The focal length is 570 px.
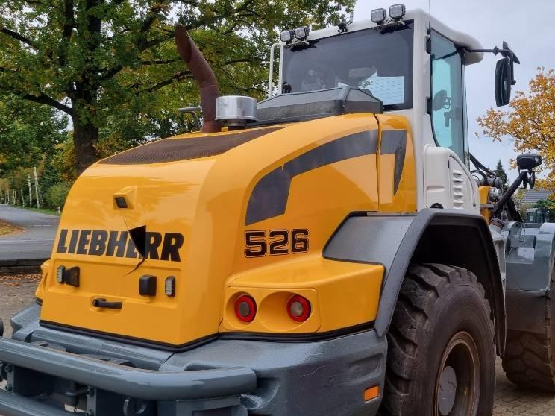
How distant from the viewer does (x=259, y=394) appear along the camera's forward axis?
2.18 metres

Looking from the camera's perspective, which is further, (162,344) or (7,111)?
(7,111)

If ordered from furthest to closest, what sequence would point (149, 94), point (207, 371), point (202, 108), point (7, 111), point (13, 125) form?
point (13, 125), point (7, 111), point (149, 94), point (202, 108), point (207, 371)

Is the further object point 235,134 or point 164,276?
point 235,134

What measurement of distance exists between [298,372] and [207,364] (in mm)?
368

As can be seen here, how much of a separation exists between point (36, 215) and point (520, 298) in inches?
2212

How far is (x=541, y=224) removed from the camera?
498 centimetres

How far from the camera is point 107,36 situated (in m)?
12.3

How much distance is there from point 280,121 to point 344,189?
2.76 feet

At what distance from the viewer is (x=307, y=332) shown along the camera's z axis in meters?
2.24

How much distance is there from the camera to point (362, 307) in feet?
7.91

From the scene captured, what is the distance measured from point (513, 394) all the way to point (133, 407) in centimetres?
363

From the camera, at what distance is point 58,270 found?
9.62ft

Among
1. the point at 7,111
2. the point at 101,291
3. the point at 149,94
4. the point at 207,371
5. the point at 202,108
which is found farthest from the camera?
the point at 7,111

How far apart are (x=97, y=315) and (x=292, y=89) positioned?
236cm

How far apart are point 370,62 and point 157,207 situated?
6.54ft

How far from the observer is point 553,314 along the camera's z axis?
444cm

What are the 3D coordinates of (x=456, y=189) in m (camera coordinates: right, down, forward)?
(1.21, -0.12, 3.77)

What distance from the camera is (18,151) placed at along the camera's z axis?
3658 cm

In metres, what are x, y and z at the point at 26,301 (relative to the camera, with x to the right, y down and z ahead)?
(-3.99, 1.50, 9.35)

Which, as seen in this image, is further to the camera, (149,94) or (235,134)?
(149,94)

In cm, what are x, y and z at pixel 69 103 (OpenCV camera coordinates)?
(-498, -251, 1403)

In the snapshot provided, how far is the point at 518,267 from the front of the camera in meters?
4.53
